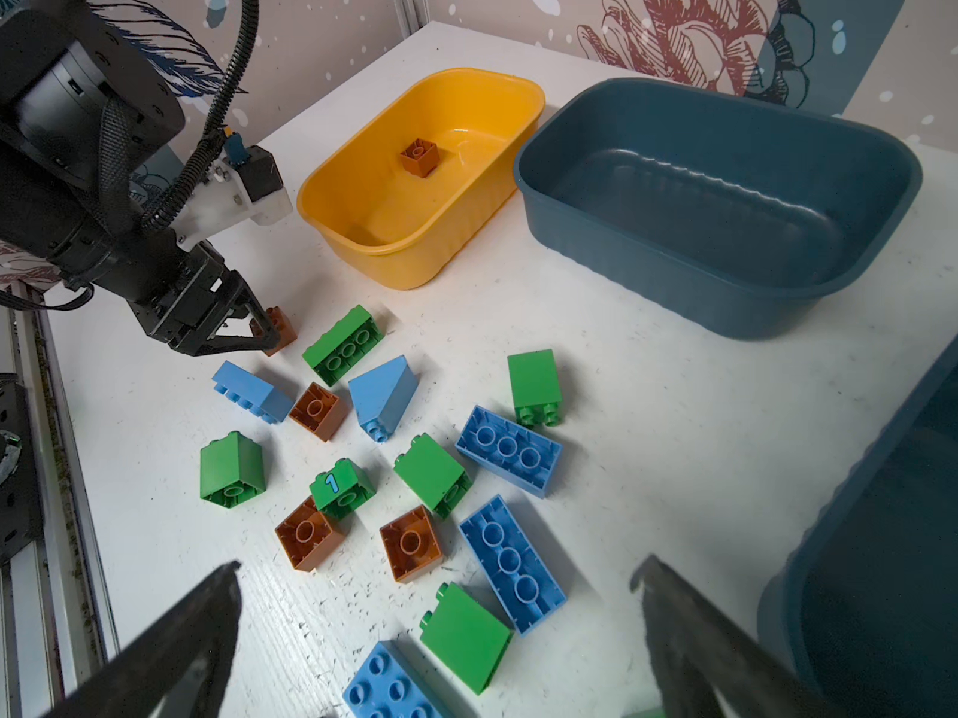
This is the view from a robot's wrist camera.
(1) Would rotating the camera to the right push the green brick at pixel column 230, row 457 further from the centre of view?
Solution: yes
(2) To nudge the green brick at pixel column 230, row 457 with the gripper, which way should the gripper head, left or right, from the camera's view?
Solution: left
